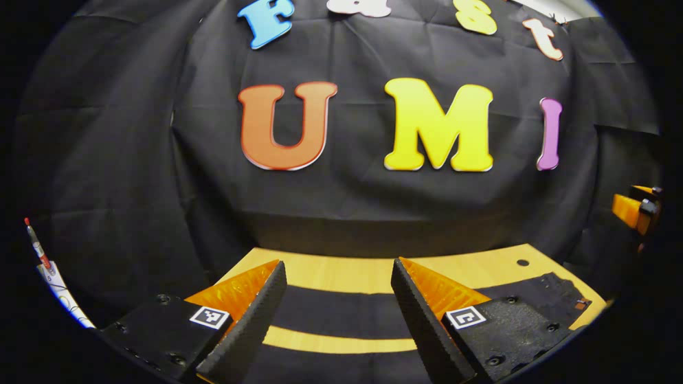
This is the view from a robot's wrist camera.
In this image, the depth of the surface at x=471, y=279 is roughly 21.3 inches.
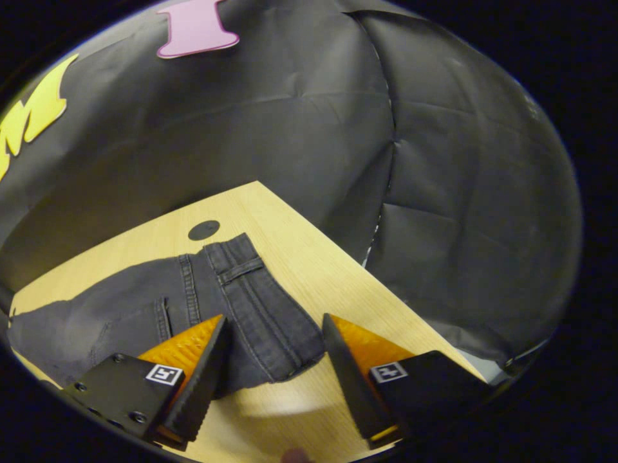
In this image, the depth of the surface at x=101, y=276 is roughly 7.9 inches.
